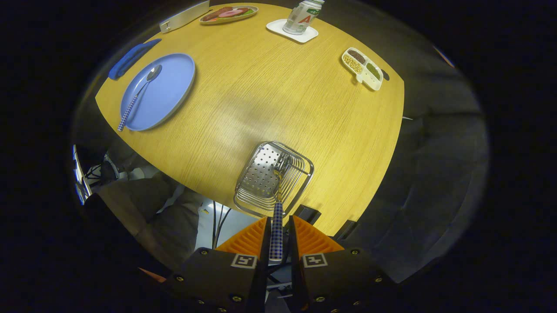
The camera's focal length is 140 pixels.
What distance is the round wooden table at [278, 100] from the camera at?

248 mm

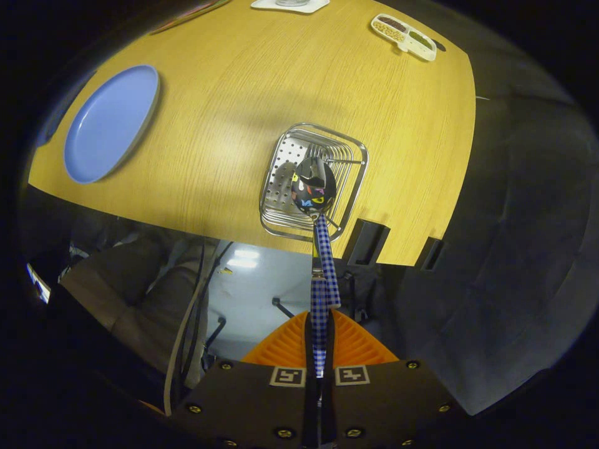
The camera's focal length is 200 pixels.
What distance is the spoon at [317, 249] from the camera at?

163 mm

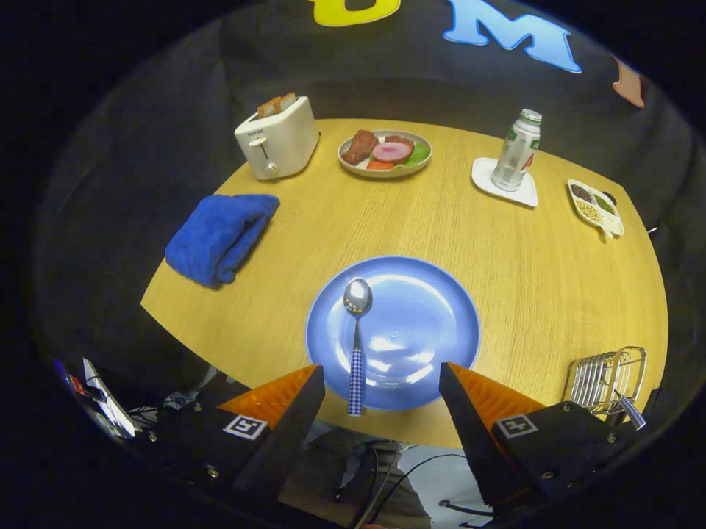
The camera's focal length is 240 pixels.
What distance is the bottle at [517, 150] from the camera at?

293 mm

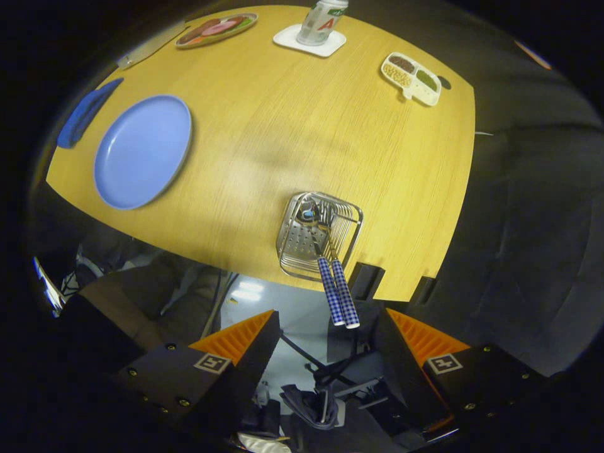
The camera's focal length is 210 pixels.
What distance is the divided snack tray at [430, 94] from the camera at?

279 mm

